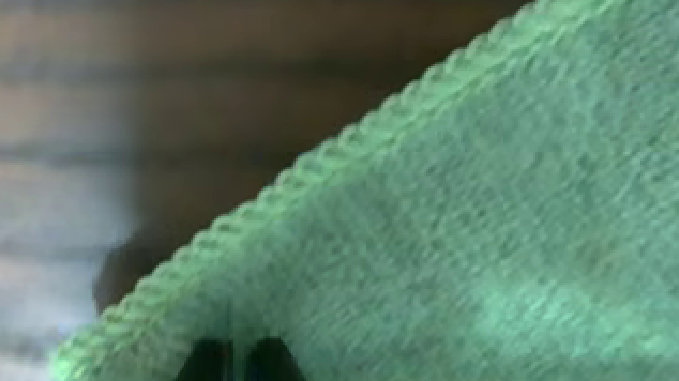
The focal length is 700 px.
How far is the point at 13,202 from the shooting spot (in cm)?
9.4

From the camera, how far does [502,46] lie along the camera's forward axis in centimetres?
8.2

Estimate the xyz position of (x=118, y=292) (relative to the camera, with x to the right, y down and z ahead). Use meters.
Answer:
(-0.032, 0.015, 0.098)

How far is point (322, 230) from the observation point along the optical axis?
0.088m

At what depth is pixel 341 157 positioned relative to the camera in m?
0.086

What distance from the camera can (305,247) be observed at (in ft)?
0.291

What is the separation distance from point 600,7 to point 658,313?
1.45 inches

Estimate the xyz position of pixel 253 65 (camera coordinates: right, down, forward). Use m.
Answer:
(-0.011, -0.016, 0.086)

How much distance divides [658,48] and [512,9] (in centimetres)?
1.6

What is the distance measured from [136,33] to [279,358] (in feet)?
0.145

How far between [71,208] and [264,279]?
0.096ft

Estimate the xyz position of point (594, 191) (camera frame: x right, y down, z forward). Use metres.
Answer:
(0.029, 0.000, 0.086)

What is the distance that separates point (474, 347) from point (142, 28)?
2.28 inches

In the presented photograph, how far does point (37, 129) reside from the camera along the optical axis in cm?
9.0

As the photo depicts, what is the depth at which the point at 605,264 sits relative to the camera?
3.47 inches

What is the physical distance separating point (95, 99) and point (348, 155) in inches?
1.34

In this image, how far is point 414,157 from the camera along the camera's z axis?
0.280ft

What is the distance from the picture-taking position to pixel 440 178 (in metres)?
0.086
